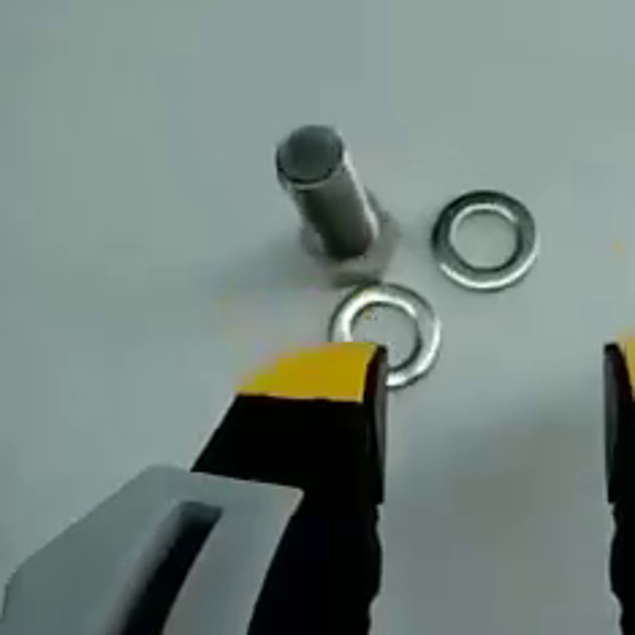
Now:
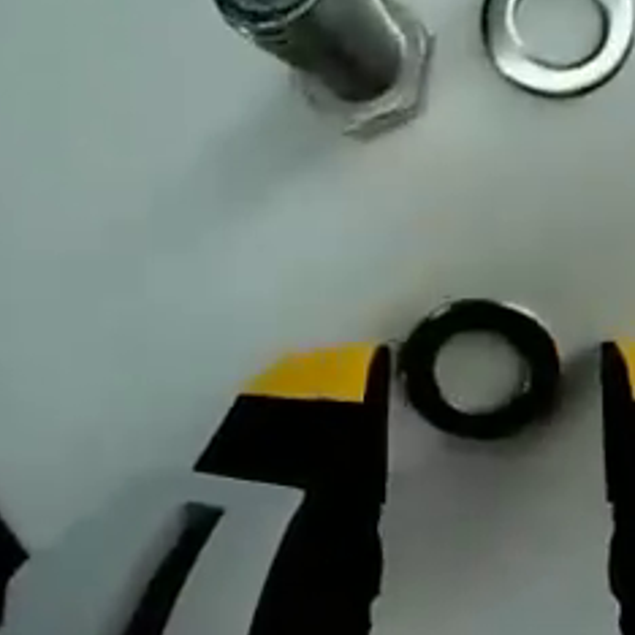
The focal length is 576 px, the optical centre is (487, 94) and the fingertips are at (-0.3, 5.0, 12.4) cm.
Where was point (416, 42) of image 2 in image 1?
[386, 232]
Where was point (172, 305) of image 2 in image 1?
[149, 360]
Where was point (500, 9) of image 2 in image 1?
[448, 223]
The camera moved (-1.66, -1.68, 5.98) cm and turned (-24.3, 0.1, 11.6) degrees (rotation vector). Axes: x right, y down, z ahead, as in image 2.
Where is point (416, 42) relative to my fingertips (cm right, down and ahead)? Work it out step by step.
Match in image 1: (386, 232)
Lens distortion: too large to triangulate
Estimated depth ≈ 13.3 cm
Right of the camera = (x - centre x) × depth / focal length = (416 - 487) × 13.3 / 576 = -1.6 cm
Down from the camera = (y - centre y) × depth / focal length = (42 - 94) × 13.3 / 576 = -1.2 cm
From the fingertips = (right, down, depth) - fingertips = (-1.6, -1.2, 13.3) - (-0.3, 5.0, 12.4) = (-1.3, -6.2, 0.9) cm
Between the fingers? no
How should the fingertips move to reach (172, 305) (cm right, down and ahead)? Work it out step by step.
Match in image 1: (149, 360)
Lens distortion: too large to triangulate
Estimated depth ≈ 12.9 cm
Right of the camera ≈ -8.4 cm
Down from the camera ≈ 5.6 cm
From the fingertips = (right, down, depth) - fingertips = (-8.4, 5.6, 12.9) - (-0.3, 5.0, 12.4) = (-8.1, 0.6, 0.5) cm
Between the fingers? no
